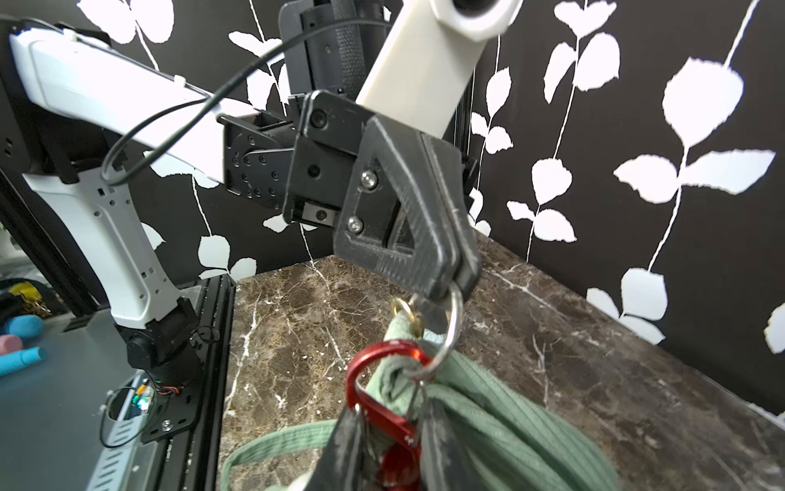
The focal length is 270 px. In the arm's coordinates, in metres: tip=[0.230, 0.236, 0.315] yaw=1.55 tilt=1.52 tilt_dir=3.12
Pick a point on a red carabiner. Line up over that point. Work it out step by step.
Red carabiner: pixel (373, 353)
Spot straight below the gripper: (390, 409)
Offset right in the picture ≈ -0.005 m
Offset up in the picture ≈ 0.010 m
Picture right, in the arm's axes = (cos(yaw), sin(yaw)) = (cos(1.55), sin(1.55)) = (0.021, 1.000)
Picture up, in the arm's axes = (-sin(yaw), cos(yaw)) = (-1.000, 0.021)
Move = offset right × picture right + offset up × picture up = -0.005 × (0.021, 1.000) + 0.010 × (-1.000, 0.021) = (-0.010, -0.005) m
Goal = tip + move = (0.230, 0.236) + (-0.010, -0.005) = (0.220, 0.231) m
Length of the move = √((-0.010)² + (-0.005)²) = 0.011 m
Lined up before the move (within 0.02 m)? 0.011 < 0.02, so yes
